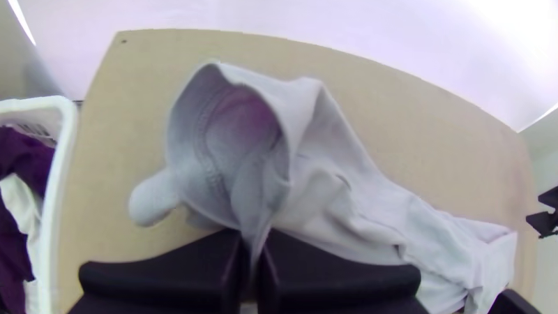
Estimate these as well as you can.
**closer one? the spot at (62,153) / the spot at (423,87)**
the spot at (62,153)

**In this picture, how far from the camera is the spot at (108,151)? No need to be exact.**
~21 centimetres

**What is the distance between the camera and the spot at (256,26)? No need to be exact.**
~43 centimetres

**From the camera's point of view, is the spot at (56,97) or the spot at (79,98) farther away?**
the spot at (79,98)

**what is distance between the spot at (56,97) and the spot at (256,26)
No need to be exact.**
~38 centimetres

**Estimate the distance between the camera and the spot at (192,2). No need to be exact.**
~36 centimetres

